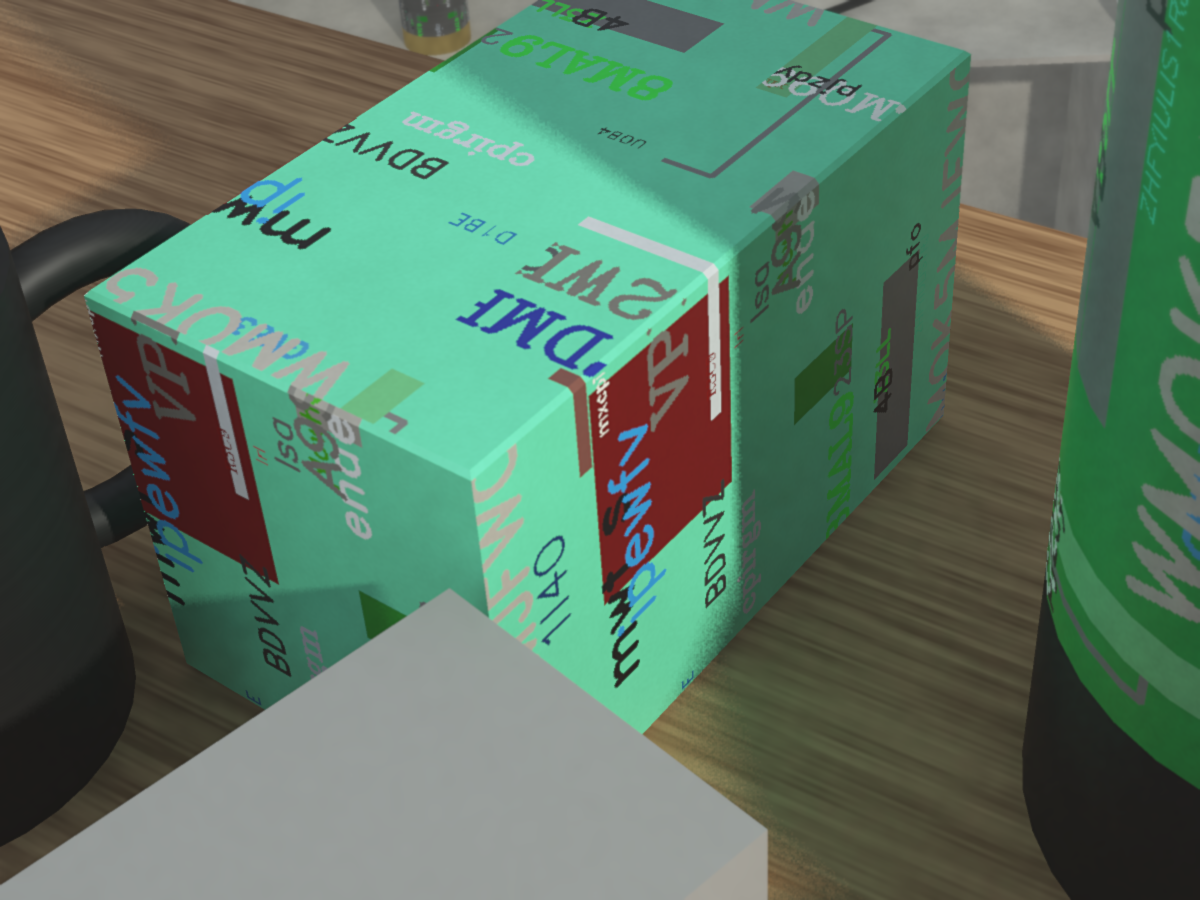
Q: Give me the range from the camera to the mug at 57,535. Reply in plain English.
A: Judging by eye, the mug at 57,535 is 27.7 centimetres from the camera.
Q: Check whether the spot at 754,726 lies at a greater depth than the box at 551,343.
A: yes
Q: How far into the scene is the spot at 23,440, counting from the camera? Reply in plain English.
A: The depth of the spot at 23,440 is 26.5 centimetres.
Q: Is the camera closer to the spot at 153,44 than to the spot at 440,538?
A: no
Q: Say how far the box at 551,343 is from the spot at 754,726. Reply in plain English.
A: In the real scene, the box at 551,343 and the spot at 754,726 are separated by 8.0 centimetres, point to point.
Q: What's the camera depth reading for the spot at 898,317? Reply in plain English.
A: The spot at 898,317 has a depth from the camera of 32.0 centimetres.
